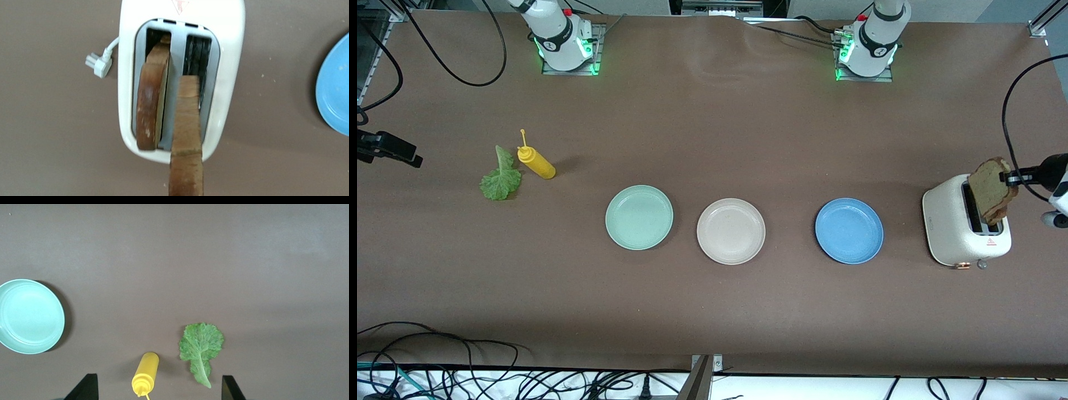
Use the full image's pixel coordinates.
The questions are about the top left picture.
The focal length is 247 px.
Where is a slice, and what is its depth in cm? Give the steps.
Position in the image: (186, 158)
Edges: (171, 152), (201, 153)
Apparent span = √((201 - 171)² + (153 - 152)²) = 30 px
True span ≈ 1.7 cm
Distance = focal length · true span / apparent span = 247 · 1.7 / 30 = 14.0 cm
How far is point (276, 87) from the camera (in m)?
0.422
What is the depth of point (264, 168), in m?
0.496
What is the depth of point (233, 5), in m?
0.232
